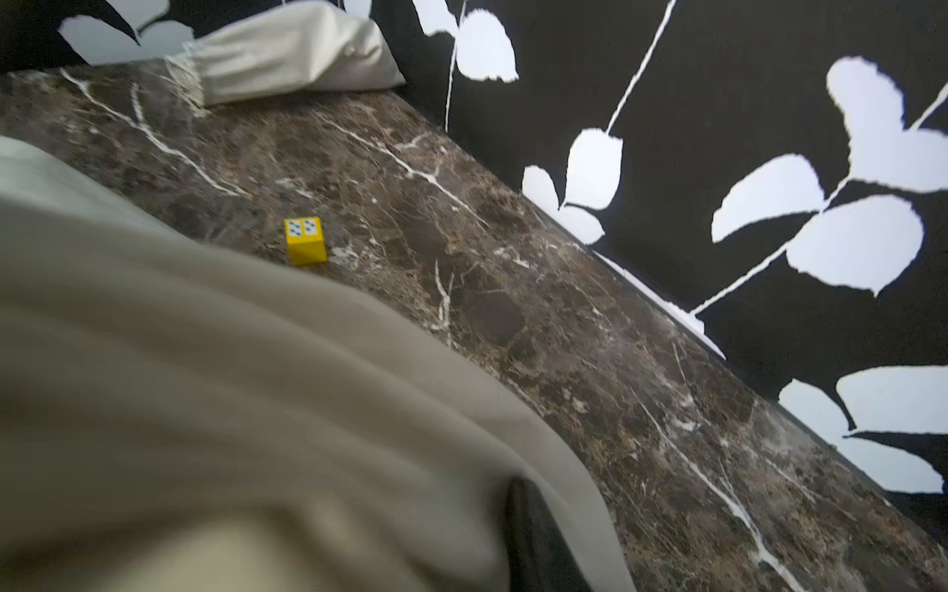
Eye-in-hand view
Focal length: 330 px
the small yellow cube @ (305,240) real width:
3.1 cm
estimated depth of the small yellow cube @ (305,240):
29.4 cm
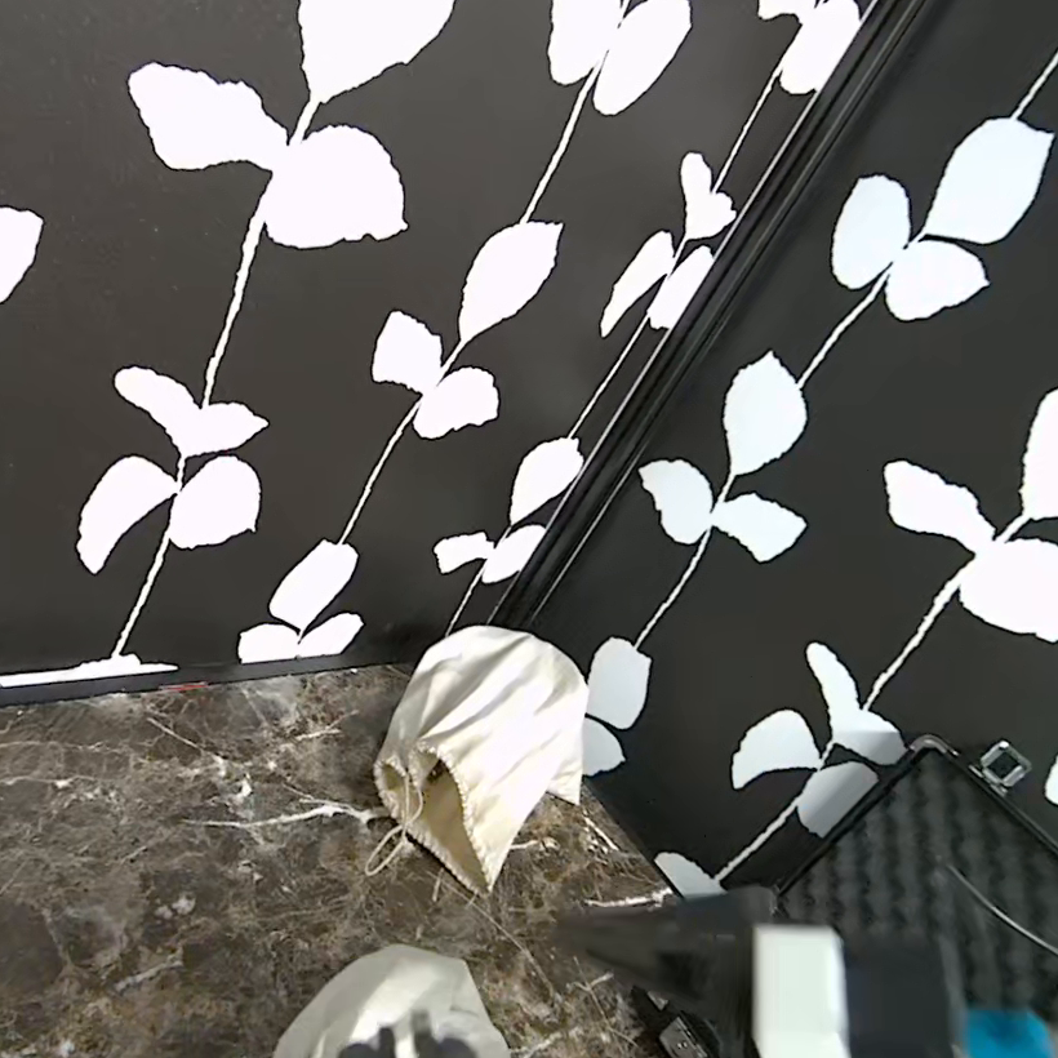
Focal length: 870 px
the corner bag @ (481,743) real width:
14.8 cm
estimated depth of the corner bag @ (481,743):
69.6 cm
